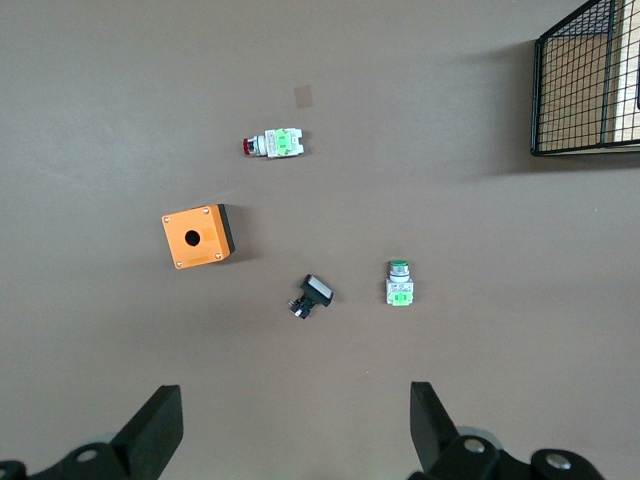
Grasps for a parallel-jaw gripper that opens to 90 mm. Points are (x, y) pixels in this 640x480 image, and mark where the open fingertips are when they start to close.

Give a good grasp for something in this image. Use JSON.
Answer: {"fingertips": [[308, 300], [326, 277]]}

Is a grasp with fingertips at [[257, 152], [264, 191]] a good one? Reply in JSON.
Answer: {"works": false, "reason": "finger_hits_object"}

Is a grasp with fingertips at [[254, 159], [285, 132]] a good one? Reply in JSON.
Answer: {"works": false, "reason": "finger_hits_object"}

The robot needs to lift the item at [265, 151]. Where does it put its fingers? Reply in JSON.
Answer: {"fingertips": [[271, 125], [277, 164]]}

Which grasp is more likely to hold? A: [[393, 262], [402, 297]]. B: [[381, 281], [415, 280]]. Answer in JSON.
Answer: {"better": "B", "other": "too_narrow"}

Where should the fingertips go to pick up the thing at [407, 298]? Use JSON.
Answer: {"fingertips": [[379, 280], [416, 280]]}

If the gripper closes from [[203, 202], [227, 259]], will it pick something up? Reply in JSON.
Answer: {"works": true}

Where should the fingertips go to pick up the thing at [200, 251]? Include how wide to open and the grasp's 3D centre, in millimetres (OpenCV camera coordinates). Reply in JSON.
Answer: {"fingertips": [[174, 209], [198, 266]], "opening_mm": 89, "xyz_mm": [-197, -9, 560]}

